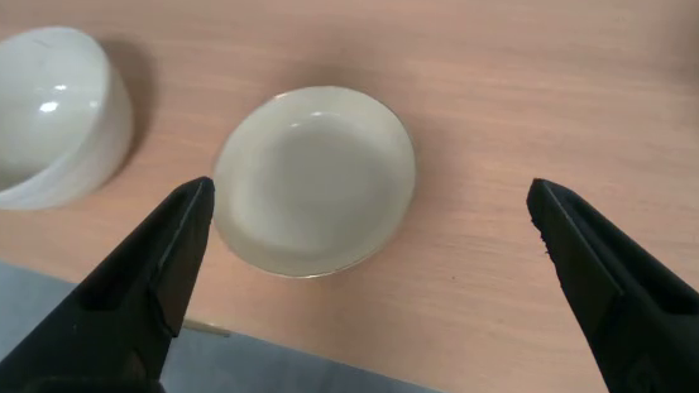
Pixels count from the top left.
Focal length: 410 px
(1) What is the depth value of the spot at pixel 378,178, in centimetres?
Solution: 31.4
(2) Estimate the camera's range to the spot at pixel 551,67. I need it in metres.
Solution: 0.327
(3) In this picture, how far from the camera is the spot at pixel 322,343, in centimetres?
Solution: 28.6
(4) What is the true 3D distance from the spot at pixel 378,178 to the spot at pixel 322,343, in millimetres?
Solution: 125
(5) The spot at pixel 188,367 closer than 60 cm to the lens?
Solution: nope
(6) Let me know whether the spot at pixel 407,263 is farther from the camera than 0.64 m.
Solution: nope
